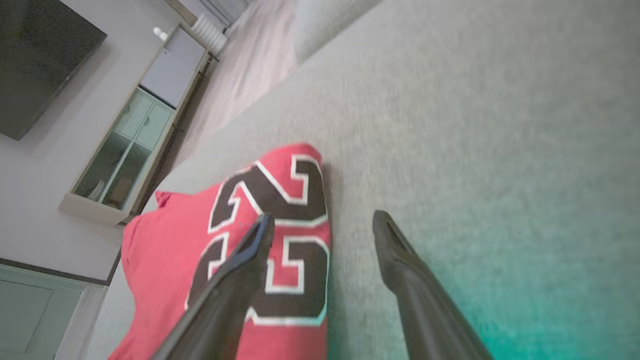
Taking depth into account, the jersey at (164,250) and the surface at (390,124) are 0.6 ft apart.
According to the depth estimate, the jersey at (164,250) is 0.6 ft from the camera.
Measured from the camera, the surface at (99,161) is 5.5 ft away.
